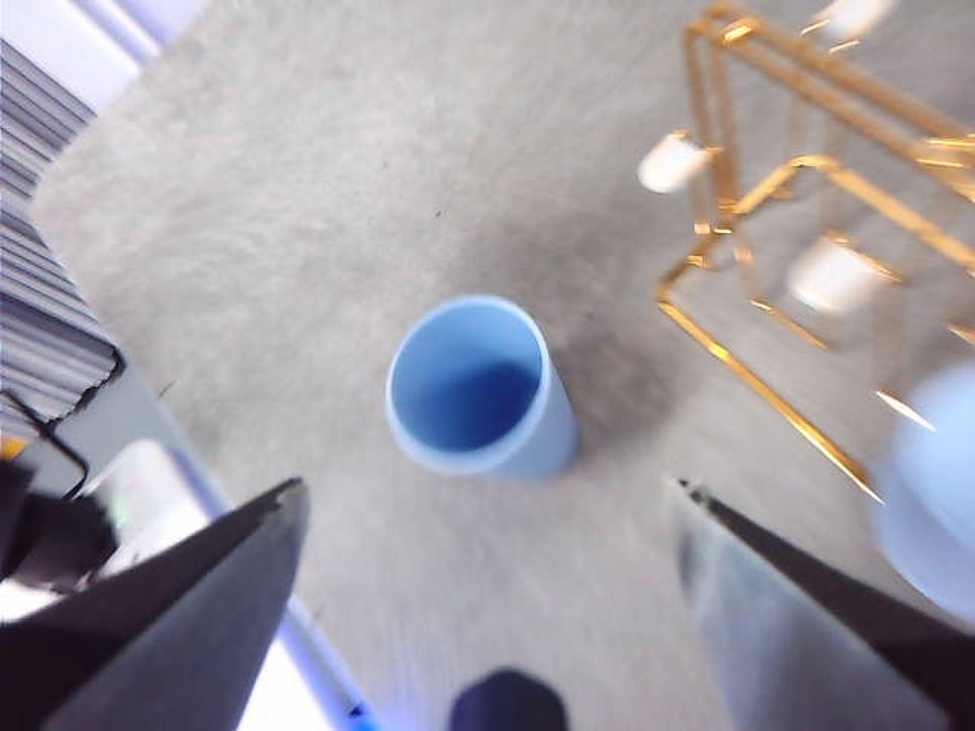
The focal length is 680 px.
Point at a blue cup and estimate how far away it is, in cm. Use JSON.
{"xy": [476, 395], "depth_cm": 39.5}
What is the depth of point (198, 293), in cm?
54.2
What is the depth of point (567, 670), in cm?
35.7
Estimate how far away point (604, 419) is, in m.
0.40
